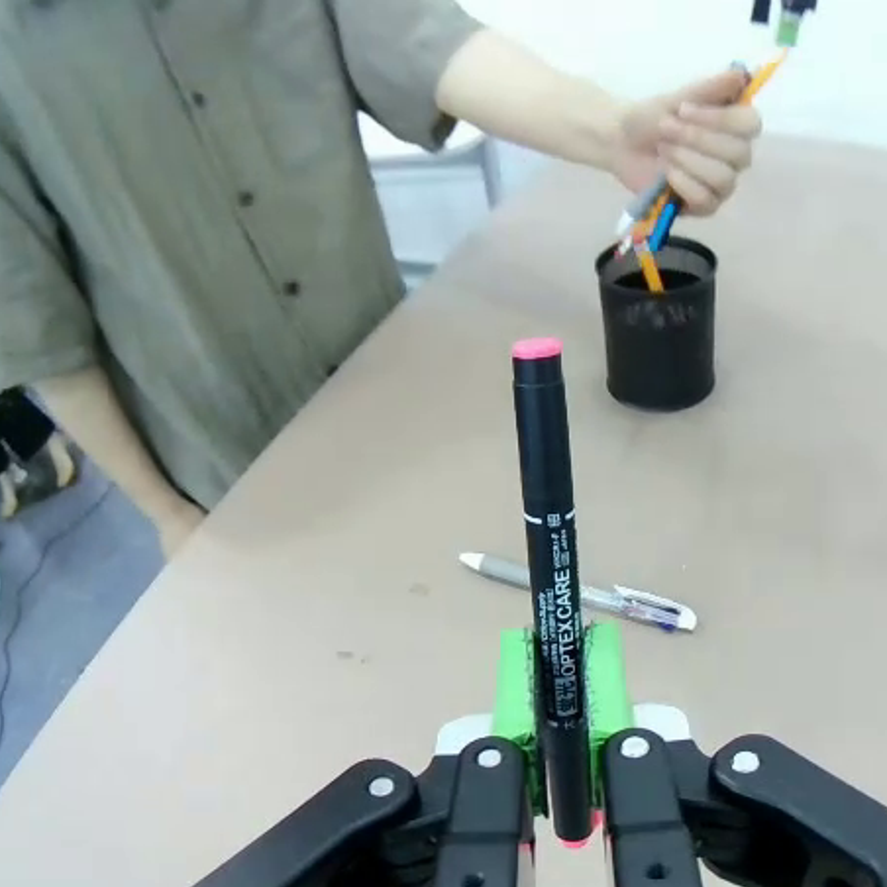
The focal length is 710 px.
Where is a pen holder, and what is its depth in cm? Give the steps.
Position in the image: (660, 334)
Opposite edges: (605, 330), (713, 319)
Size in the image = √((713 − 605)² + (330 − 319)²) = 109 px
Real size ≈ 7.2 cm
Distance = focal length × real size / size in the image = 710 × 7.2 / 109 = 46.9 cm
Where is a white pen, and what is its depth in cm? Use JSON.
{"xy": [625, 603], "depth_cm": 37.7}
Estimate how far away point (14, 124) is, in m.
0.386
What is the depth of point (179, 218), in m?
0.530
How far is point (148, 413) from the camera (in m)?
0.644
